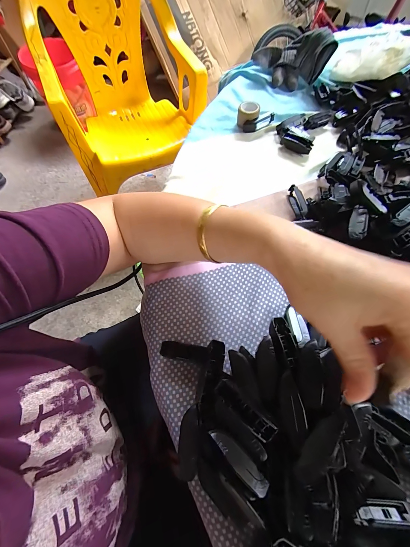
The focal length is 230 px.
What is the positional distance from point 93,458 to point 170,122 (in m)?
1.202

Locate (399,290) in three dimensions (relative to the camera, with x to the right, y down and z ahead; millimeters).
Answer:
(102, 9, 123)

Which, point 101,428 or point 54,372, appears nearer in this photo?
point 54,372

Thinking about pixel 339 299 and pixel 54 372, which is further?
pixel 54 372

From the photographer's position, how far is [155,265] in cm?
28.6

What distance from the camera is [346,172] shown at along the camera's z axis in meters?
0.335

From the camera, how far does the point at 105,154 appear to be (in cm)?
116.8

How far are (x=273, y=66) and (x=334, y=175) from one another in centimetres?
27.3

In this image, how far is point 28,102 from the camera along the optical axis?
1667mm

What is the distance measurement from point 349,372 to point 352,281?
0.059 m

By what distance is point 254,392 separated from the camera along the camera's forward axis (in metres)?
0.203

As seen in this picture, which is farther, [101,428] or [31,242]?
[101,428]

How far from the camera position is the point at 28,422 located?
0.174 metres

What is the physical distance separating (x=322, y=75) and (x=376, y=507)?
61.2 cm

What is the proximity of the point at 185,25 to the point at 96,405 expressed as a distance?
6.657ft

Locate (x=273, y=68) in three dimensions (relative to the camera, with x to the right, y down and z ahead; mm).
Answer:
(127, -381, 435)

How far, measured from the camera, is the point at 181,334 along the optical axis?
0.255 metres

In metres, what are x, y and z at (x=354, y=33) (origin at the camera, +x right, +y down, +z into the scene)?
(0.332, -0.533, 0.520)

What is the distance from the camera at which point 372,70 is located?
386 mm

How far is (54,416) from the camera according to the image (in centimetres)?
19.7

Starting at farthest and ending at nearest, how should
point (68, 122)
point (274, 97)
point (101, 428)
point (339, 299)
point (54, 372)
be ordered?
1. point (68, 122)
2. point (274, 97)
3. point (101, 428)
4. point (54, 372)
5. point (339, 299)

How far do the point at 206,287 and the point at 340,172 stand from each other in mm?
258

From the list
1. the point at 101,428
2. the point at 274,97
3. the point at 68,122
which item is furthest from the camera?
the point at 68,122
